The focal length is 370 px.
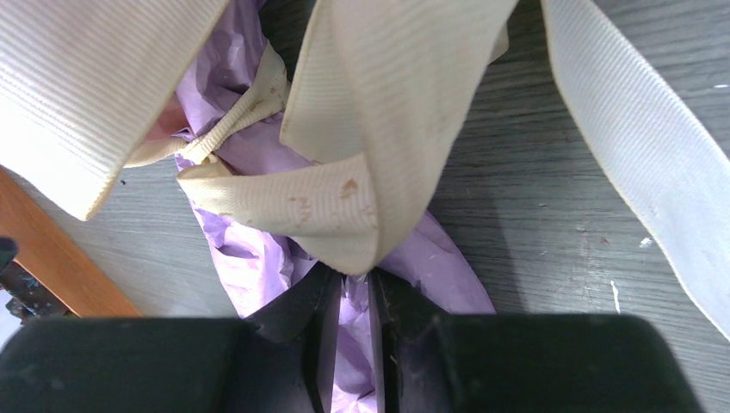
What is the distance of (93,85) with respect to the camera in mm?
81

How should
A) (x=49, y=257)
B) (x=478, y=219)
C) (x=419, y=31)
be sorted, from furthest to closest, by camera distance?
1. (x=49, y=257)
2. (x=478, y=219)
3. (x=419, y=31)

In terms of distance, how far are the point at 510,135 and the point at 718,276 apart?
0.06 meters

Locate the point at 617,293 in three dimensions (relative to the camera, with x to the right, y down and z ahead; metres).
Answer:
(0.076, 0.024, 0.109)

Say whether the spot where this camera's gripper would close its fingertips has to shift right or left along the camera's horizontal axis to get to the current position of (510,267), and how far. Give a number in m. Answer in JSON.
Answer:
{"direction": "right", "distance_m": 0.053}

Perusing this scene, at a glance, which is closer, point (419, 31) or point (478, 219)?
point (419, 31)

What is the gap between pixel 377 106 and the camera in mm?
70

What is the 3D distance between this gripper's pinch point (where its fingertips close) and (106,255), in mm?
358

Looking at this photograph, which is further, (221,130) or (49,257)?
(49,257)

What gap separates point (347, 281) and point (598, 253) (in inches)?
2.92

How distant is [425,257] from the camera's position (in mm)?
111

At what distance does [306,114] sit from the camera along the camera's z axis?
0.307 feet

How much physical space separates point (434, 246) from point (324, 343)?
0.05 m

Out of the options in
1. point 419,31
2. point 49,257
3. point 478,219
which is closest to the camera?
point 419,31

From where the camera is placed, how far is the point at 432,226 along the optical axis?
0.12m

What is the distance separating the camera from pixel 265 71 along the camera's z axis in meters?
0.11

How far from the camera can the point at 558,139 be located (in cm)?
9.0

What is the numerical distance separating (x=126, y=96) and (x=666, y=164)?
12.1cm

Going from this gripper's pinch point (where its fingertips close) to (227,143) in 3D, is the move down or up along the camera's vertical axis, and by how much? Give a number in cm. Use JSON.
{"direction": "up", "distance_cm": 3.7}

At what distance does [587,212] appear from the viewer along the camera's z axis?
3.86 inches

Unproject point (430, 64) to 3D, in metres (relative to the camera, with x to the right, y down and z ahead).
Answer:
(0.013, -0.026, 0.067)

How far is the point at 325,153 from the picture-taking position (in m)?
0.10

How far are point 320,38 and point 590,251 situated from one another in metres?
0.09

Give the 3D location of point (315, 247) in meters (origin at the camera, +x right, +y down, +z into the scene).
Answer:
(-0.013, 0.010, 0.105)

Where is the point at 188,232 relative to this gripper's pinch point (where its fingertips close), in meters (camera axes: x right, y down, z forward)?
(-0.107, -0.004, 0.088)
